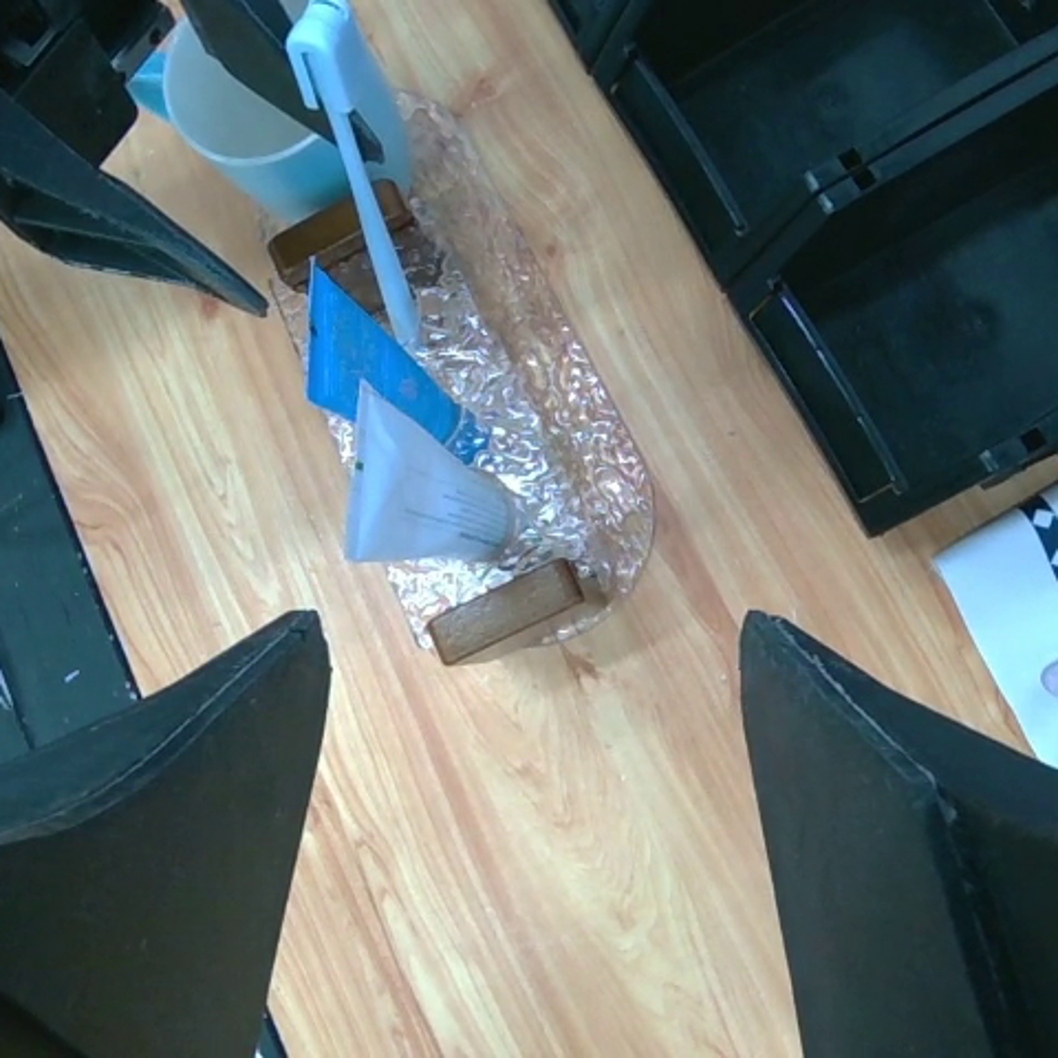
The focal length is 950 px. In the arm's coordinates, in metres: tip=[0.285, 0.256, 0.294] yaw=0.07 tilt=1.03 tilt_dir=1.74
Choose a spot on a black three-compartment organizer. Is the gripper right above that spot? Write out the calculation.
Black three-compartment organizer: at (1012, 214)
Spot straight below the gripper: (626, 654)
Offset right in the picture ~ 0.171 m
Offset up in the picture ~ 0.186 m
Picture right, in the arm's axes = (cos(yaw), sin(yaw)) = (cos(0.07), sin(0.07)) = (0.998, 0.070)
Picture up, in the arm's axes = (-sin(yaw), cos(yaw)) = (-0.070, 0.998)
Move = offset right * picture right + offset up * picture up = 0.171 * (0.998, 0.070) + 0.186 * (-0.070, 0.998) = (0.158, 0.198) m
New position = tip + move = (0.285, 0.256) + (0.158, 0.198) = (0.443, 0.454) m
Length of the move = sqrt(0.158**2 + 0.198**2) = 0.253 m
Lined up (within 0.02 m)? 0.253 >= 0.02, so no
